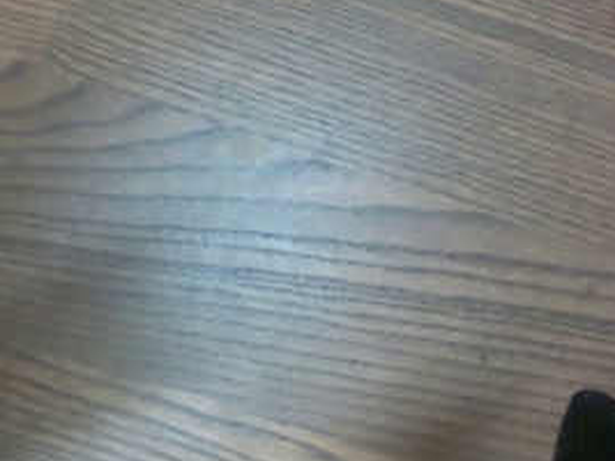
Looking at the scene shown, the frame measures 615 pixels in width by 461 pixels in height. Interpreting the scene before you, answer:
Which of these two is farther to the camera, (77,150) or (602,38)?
(602,38)

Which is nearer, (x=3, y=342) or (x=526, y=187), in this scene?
(x=3, y=342)

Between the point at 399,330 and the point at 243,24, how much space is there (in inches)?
6.23

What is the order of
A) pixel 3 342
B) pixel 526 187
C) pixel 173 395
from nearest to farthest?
pixel 3 342
pixel 173 395
pixel 526 187

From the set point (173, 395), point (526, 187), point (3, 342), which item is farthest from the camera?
point (526, 187)

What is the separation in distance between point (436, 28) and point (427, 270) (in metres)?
0.115

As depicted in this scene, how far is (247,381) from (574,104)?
0.676 ft

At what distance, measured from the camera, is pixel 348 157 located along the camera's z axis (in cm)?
35.7

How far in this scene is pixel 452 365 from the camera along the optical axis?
1.218 ft

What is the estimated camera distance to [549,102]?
387 millimetres

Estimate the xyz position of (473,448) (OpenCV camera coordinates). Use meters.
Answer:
(0.073, 0.099, 0.374)

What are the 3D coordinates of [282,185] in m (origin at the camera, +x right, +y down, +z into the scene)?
(-0.013, -0.021, 0.348)

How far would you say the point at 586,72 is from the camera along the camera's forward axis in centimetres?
39.3

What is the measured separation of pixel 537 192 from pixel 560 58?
0.218 feet

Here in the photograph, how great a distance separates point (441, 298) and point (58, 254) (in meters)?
0.177

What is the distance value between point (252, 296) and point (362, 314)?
52mm

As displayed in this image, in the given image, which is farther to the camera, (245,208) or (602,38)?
(602,38)

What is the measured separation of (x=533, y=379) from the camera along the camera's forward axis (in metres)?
0.383

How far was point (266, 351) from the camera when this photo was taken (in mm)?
346

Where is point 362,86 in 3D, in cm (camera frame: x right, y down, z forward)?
(2.5, -6.8, 36.0)

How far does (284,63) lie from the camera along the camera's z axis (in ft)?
1.144

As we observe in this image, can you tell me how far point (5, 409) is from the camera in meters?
0.312

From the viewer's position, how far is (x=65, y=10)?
1.046 ft
